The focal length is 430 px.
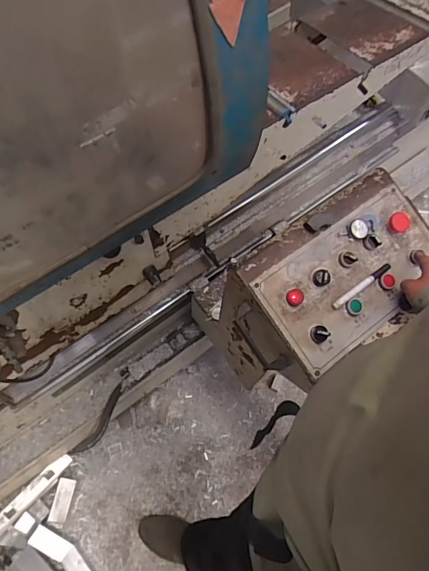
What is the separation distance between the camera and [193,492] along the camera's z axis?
1310mm

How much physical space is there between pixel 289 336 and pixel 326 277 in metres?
0.123

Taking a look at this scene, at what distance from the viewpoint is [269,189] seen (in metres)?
1.160

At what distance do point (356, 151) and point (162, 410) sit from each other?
3.352ft

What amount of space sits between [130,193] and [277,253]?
0.272 metres

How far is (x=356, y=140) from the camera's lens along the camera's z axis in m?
1.248

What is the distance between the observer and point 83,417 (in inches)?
47.64

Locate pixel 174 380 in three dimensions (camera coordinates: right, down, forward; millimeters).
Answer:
(-136, 327, 1457)

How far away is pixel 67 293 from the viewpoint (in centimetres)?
79.3

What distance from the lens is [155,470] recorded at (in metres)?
1.344

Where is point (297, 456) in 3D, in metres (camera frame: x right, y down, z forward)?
(0.079, 0.162, 0.403)

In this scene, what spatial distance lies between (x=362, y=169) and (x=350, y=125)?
5.37 inches

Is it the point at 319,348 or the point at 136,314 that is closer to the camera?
the point at 319,348

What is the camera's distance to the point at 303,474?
386mm

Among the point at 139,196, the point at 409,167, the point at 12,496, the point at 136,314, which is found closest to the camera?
the point at 139,196

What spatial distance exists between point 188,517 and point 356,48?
1.310m

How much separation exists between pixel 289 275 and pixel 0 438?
37.00 inches

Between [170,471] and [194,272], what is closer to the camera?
[194,272]

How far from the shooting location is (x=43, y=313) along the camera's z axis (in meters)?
0.785

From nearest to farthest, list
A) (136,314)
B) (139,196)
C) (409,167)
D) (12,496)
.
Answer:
(139,196) → (136,314) → (12,496) → (409,167)

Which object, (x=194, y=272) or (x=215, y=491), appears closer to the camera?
(x=194, y=272)

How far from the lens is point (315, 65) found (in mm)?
854

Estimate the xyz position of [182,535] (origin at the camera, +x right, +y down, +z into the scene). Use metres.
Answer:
(-0.090, 0.702, 1.193)
